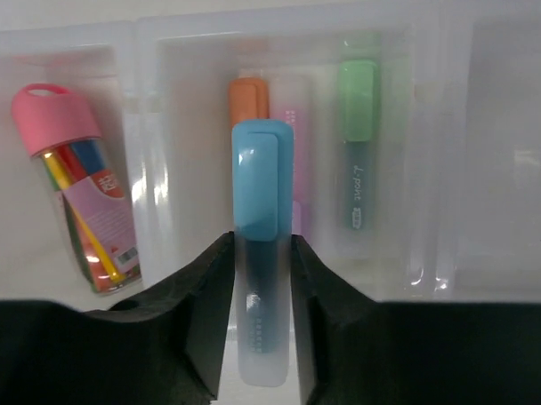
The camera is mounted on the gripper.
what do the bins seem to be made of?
translucent plastic
In this image, is the green highlighter @ (358, 121) over 11 cm away from the camera? Reply YES or NO.
YES
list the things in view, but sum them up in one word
stationery
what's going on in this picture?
a black gripper is holding a blue highlighter over see-through bins, with more highlighters in one and a pink-lidded container of colorful sticks in another.
Do you think the point at (389, 235) or the point at (424, 185) is closer to the camera?
Measured from the camera, the closer of the point at (389, 235) and the point at (424, 185) is the point at (424, 185).
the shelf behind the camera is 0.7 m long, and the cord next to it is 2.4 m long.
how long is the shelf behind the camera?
the shelf behind the camera is 0.7 m long.
What's the distance from my viewpoint to the blue highlighter @ (262, 183)? Answer in cm. Round it.
The distance from the camera to the blue highlighter @ (262, 183) comes out to 13 cm.
Find the distance between the blue highlighter @ (262, 183) and the green highlighter @ (358, 121). Answer in cm. Round it.
A straight line from the blue highlighter @ (262, 183) to the green highlighter @ (358, 121) would be 9 cm long.
